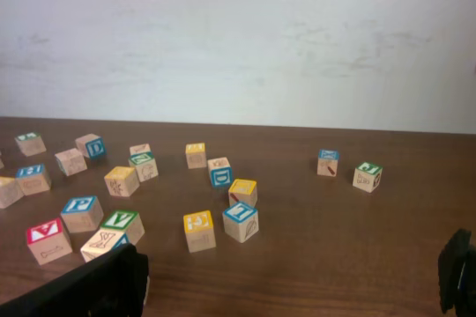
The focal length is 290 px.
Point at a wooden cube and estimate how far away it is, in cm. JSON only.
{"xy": [48, 243], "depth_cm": 30.3}
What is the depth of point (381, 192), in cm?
42.4
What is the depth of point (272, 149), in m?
0.54
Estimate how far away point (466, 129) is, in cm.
61.3
